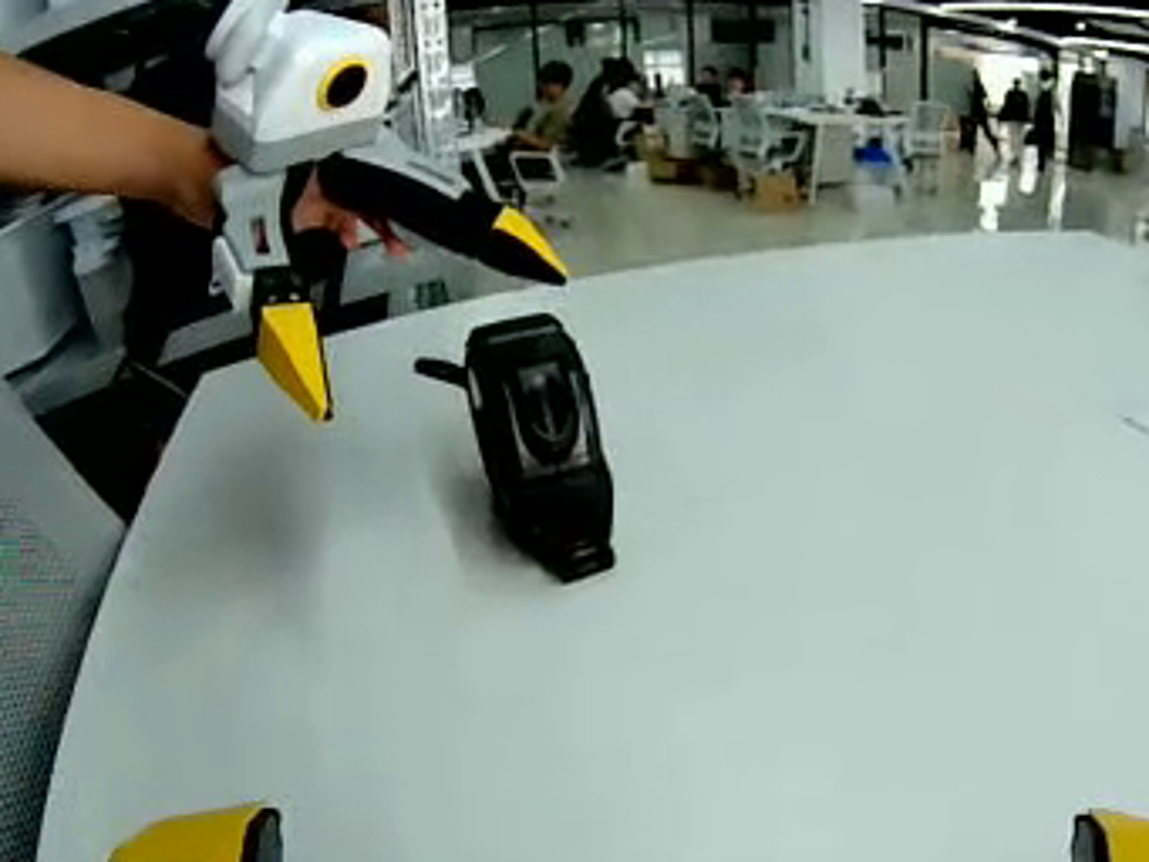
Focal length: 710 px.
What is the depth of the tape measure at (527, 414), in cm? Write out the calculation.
Physical size: about 11.3 cm
Edges: (483, 328), (607, 567)
Size in pixels = sqrt((607 - 483)^2 + (567 - 328)^2) = 269 px
Distance = focal length * physical size / size in pixels = 710 * 11.3 / 269 = 29.8 cm
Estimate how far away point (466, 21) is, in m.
4.984
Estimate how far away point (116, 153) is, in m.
0.231
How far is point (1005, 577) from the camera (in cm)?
25.6
